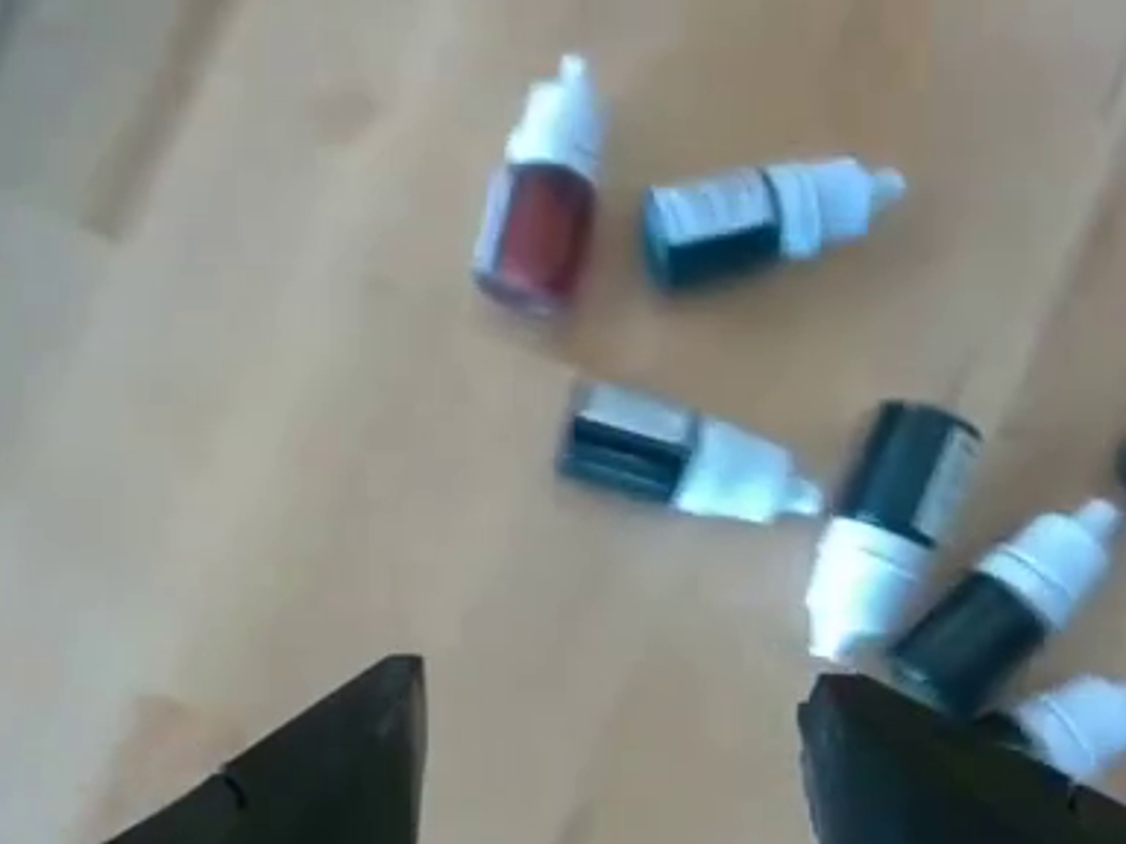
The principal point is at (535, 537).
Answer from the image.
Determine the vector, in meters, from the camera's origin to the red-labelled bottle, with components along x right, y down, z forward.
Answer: (0.002, -0.065, 0.177)
